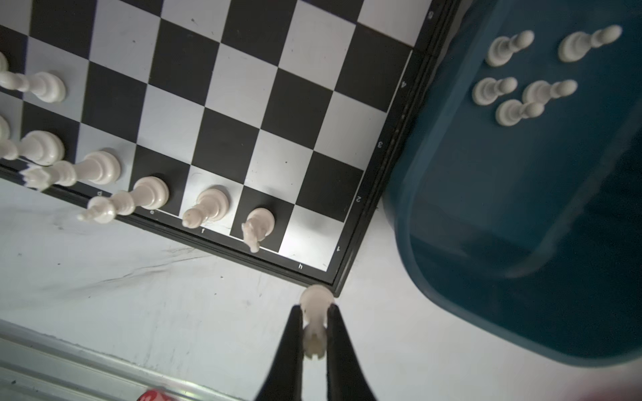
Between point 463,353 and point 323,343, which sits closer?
point 323,343

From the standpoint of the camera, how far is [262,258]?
15.7cm

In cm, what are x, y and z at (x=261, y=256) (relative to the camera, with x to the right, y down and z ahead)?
(-3.5, 4.4, 15.7)

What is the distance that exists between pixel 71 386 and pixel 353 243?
0.948 ft

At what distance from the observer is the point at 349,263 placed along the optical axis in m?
0.156

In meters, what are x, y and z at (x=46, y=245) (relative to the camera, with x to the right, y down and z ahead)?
(-0.212, 0.042, 0.178)

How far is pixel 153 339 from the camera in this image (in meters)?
0.195

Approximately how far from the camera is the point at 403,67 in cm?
13.4

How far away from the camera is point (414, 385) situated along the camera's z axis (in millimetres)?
202

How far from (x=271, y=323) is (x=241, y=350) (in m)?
0.037

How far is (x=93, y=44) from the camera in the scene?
13.2 centimetres

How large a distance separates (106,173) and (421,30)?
0.206 m

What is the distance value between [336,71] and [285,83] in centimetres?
3.1

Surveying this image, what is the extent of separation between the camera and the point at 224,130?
14.1 centimetres

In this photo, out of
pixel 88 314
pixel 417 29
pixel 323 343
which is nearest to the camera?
pixel 323 343

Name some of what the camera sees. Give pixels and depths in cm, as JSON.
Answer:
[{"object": "dark blue tray", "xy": [487, 208], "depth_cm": 16.7}, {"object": "white rook", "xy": [314, 322], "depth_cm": 8.8}]

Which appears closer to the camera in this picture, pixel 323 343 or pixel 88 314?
pixel 323 343

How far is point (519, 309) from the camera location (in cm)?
14.3
